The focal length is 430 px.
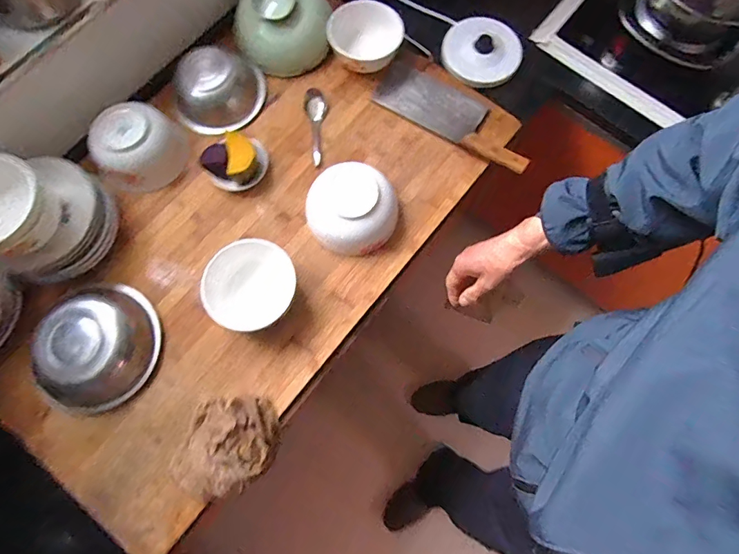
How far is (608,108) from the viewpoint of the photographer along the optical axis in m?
0.79

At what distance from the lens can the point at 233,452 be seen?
58.6cm

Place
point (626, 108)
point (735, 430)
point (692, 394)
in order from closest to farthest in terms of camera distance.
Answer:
point (735, 430) → point (692, 394) → point (626, 108)

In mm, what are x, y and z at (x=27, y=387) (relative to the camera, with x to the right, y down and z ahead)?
(-473, 153, 590)

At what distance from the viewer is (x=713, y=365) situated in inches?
8.77

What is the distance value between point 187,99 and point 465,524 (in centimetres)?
130.3

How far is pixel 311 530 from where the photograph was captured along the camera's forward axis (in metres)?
1.35

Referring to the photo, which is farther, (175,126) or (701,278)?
(175,126)

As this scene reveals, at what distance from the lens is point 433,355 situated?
1.39 metres

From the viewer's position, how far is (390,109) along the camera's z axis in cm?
75.3

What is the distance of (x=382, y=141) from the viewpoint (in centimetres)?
73.4

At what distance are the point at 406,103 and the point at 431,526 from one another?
119.5 centimetres

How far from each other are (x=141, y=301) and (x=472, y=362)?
1013mm

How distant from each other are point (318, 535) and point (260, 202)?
1140 mm

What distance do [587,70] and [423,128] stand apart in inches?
13.69

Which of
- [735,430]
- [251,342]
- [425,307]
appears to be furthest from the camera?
[425,307]

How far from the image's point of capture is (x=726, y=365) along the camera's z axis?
0.22 meters

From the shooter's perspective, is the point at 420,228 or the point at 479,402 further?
the point at 479,402

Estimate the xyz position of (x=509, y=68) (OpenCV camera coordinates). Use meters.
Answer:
(0.256, -0.382, 0.783)

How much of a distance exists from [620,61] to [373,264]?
69.4 cm

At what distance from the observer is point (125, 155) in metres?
0.65

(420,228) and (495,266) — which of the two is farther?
(420,228)

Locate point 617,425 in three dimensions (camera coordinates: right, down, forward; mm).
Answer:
(159, 95, 273)
